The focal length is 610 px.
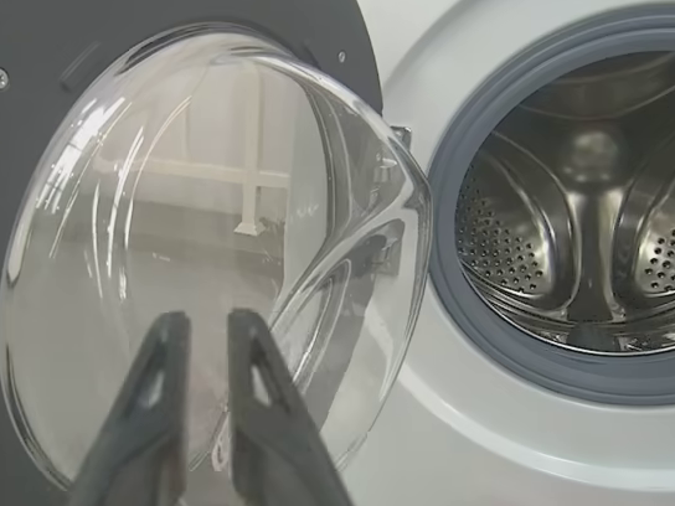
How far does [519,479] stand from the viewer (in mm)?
627

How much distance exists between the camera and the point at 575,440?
2.029ft

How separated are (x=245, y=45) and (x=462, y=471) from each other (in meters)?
0.499

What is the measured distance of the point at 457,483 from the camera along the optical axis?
0.648 metres

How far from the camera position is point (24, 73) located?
0.207 m

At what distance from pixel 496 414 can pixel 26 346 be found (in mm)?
508

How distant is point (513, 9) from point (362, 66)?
0.462 ft

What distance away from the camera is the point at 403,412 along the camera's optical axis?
63.4cm

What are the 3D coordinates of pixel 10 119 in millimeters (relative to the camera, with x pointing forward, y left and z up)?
(205, 121, 50)

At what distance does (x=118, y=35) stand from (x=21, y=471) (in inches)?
7.25

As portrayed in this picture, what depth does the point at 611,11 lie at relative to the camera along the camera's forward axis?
1.594ft

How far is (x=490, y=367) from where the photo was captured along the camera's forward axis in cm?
61.6

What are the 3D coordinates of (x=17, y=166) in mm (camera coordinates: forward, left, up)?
(207, 118, 32)

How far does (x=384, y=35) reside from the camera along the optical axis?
20.14 inches

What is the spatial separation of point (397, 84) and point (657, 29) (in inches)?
7.39

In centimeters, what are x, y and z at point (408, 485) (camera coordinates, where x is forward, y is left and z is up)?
(66.7, -7.2, -24.2)

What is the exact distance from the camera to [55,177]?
216 mm

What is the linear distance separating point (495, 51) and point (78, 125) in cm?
38.4
